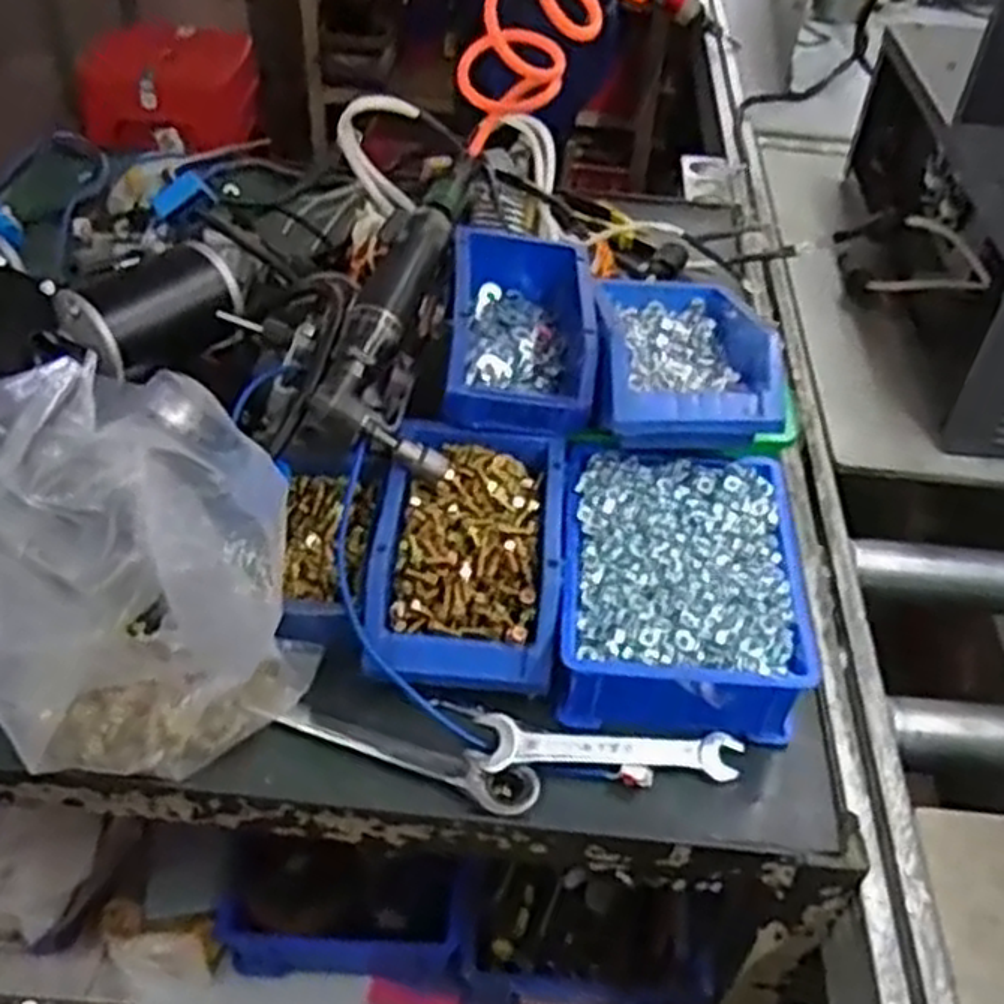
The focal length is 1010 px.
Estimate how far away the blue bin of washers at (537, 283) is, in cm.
73.1
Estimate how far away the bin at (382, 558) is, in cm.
65.2
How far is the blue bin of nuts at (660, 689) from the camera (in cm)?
65.7
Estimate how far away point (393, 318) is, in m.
0.692
